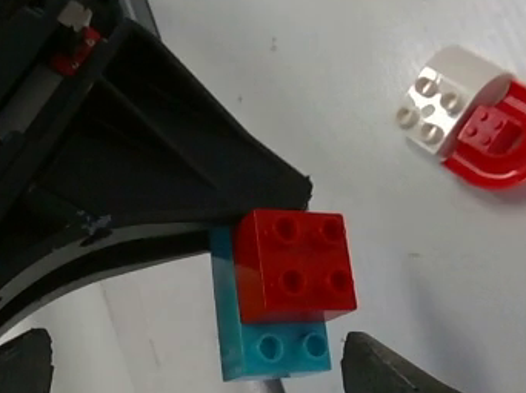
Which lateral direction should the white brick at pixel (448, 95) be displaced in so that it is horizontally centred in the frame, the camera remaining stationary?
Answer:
Left.
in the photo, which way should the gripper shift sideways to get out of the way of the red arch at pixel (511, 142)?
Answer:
Left.
